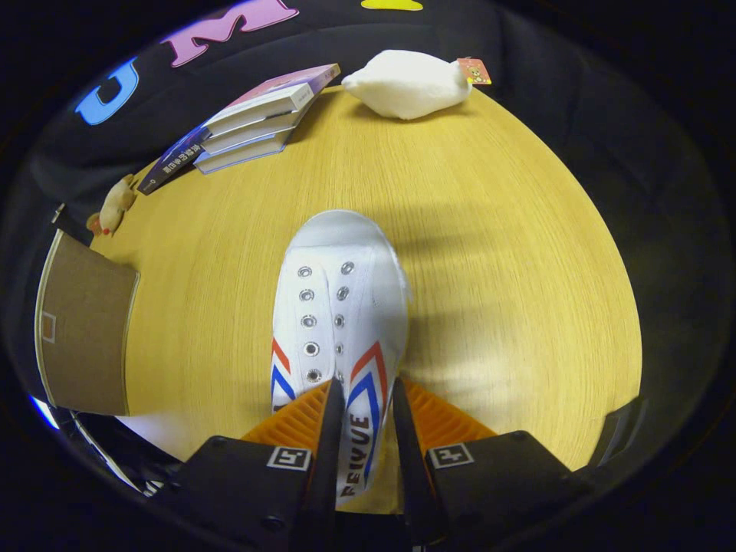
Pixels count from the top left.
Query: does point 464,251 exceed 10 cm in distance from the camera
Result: yes
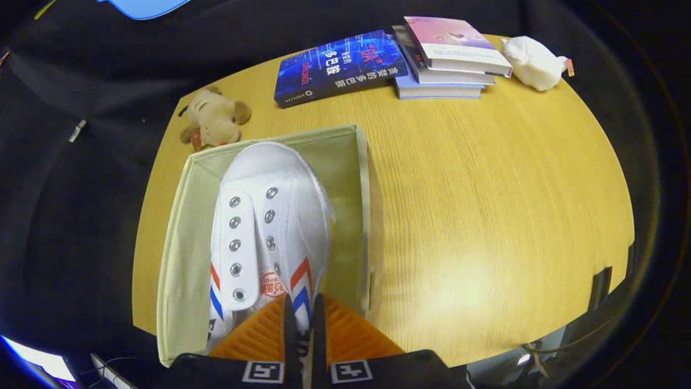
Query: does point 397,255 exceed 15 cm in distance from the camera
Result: yes
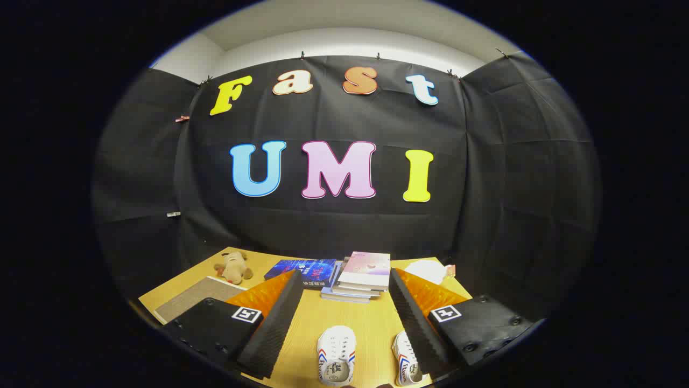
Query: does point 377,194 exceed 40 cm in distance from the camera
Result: yes
